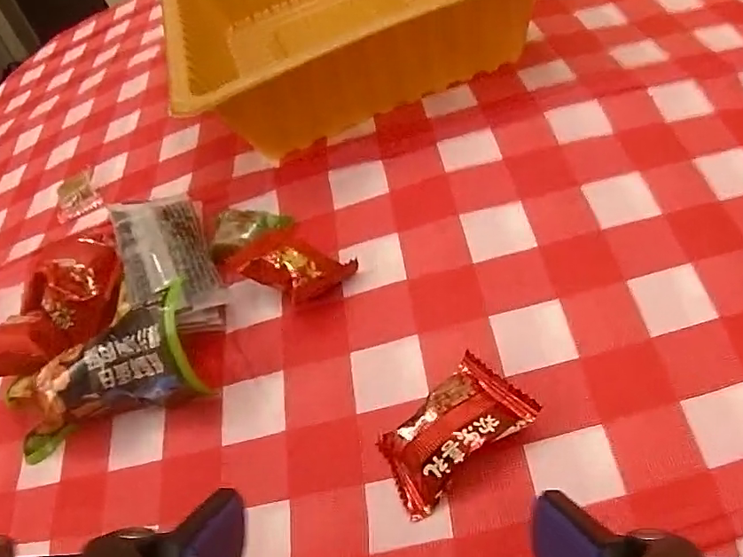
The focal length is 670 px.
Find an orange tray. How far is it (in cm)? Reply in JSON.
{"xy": [332, 15], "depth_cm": 45.0}
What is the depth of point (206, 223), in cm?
32.1
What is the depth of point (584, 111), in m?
0.305
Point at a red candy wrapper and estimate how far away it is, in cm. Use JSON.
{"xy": [475, 408], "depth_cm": 21.6}
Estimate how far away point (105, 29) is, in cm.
60.0
